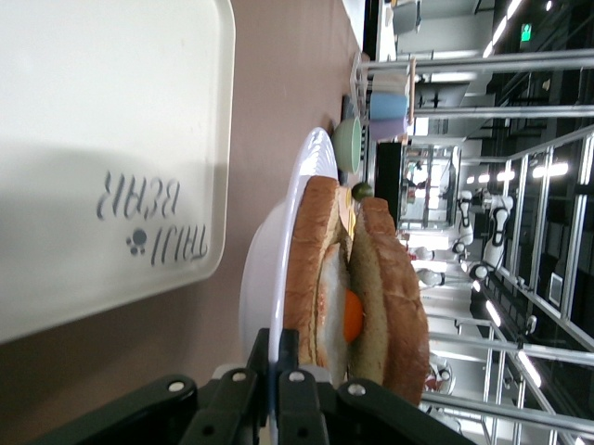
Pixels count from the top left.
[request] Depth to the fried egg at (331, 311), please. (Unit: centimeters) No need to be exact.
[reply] 20 cm
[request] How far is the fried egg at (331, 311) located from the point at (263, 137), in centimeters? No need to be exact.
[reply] 32 cm
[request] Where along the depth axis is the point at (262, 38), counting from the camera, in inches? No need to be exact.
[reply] 17 in
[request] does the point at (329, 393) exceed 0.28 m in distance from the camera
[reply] No
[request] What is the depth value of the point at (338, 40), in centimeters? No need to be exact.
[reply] 85 cm
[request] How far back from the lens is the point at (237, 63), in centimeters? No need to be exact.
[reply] 38 cm
